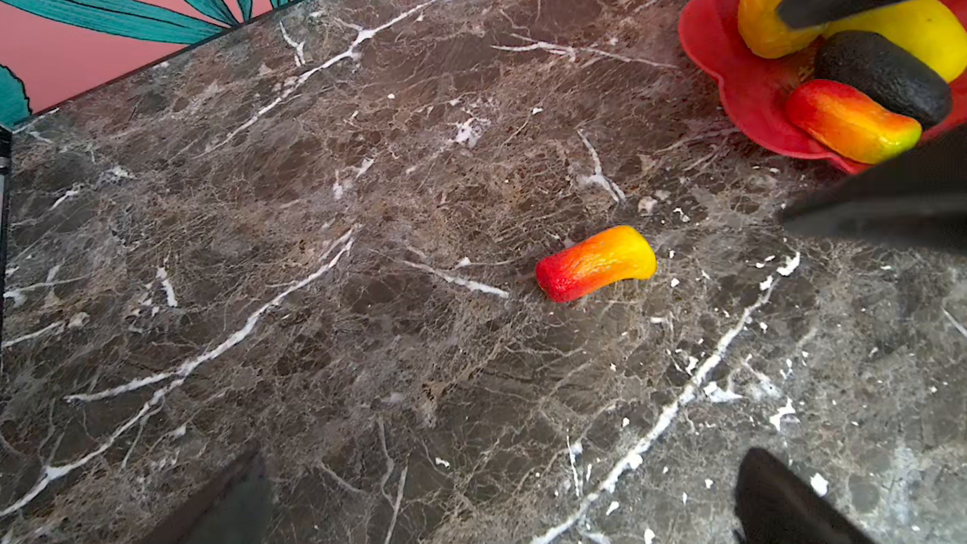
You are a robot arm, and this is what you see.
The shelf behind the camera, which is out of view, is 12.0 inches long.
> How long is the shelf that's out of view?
12.0 inches
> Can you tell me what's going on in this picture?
A red and yellow toy-like fruit lies on a dark marbled surface, with a red bowl of similar pieces in the top right corner and dark gripper parts at the edges.
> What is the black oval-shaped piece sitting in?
A red bowl
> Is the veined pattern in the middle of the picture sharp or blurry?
Sharp
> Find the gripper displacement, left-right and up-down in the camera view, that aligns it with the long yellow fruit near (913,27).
Right by 29.6 centimetres / up by 4.2 centimetres
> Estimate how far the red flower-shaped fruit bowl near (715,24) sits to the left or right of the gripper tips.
Right by 18.9 centimetres
